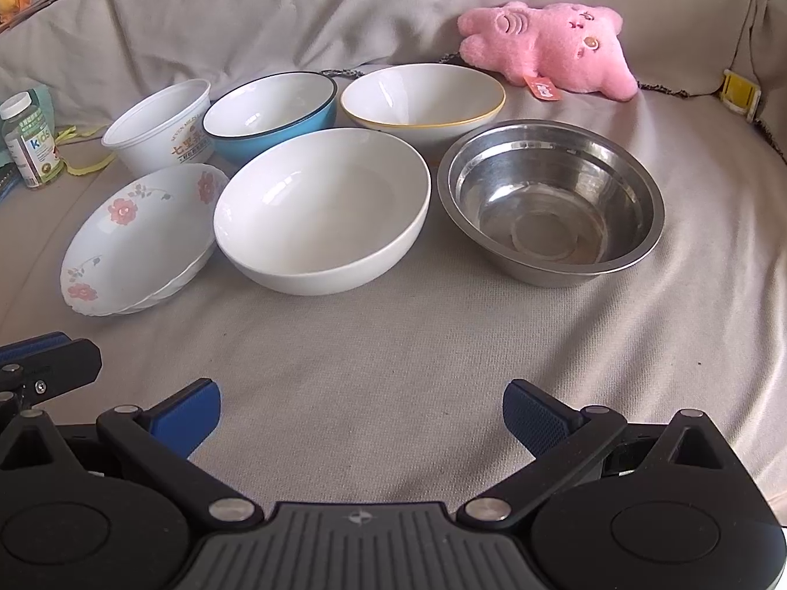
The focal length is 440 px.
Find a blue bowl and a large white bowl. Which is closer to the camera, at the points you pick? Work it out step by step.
Blue bowl: pixel (271, 110), depth ≈ 45.4 cm
Large white bowl: pixel (326, 210), depth ≈ 36.9 cm
Compare the depths: 36.9 < 45.4
Closer to the camera: large white bowl
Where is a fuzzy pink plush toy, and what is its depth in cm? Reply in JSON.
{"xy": [569, 45], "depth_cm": 44.4}
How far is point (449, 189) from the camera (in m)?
0.298
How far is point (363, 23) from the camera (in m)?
0.546
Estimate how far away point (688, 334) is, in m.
0.255
